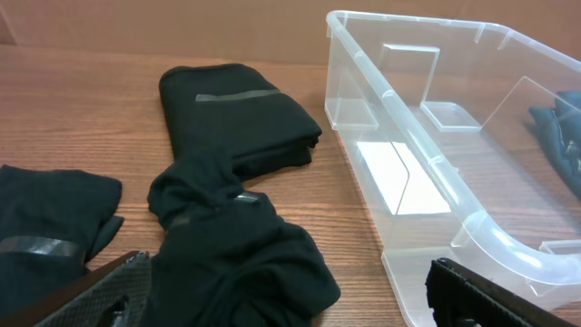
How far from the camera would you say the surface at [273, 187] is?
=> 12.9in.
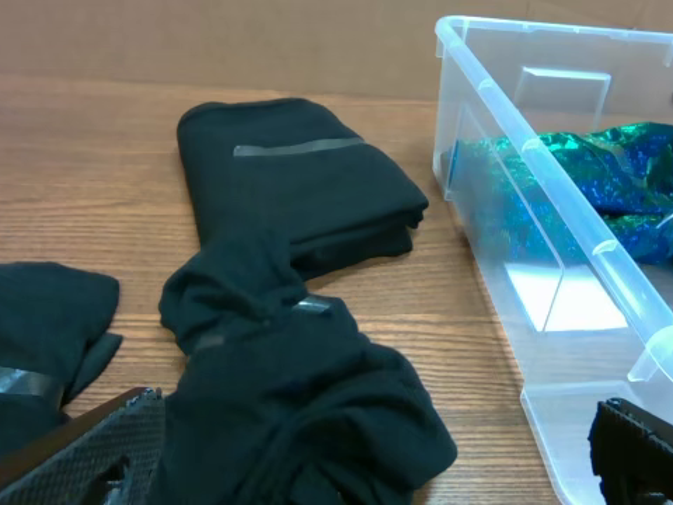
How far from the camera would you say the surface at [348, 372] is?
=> 8.2in.
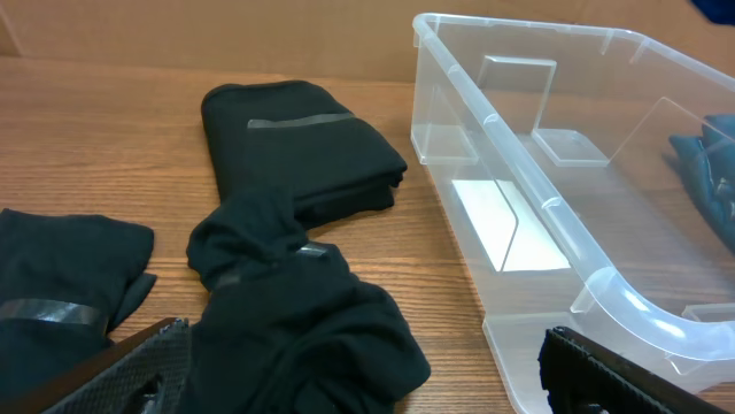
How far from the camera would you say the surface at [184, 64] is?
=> 21.8in.
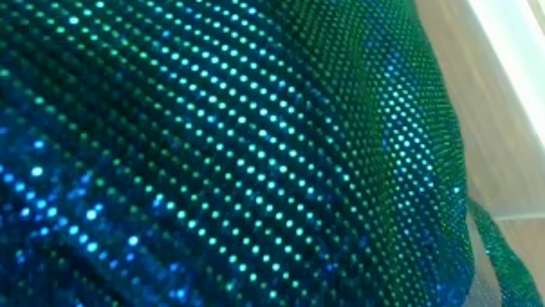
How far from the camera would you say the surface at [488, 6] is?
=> 6.1in.
